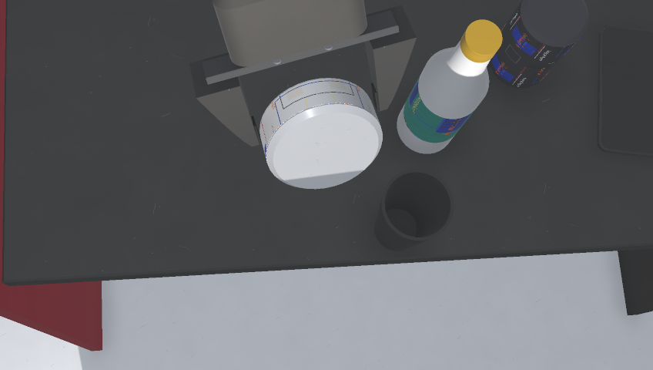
The point at [641, 27] is it farther from camera than the bottle located at [449, 89]? Yes or no?

Yes

The can located at [320, 133] is it farther from camera than the point at [165, 239]? Yes or no?

No

The point at [355, 86] is it farther from camera than the point at [606, 27]? Yes or no?

No

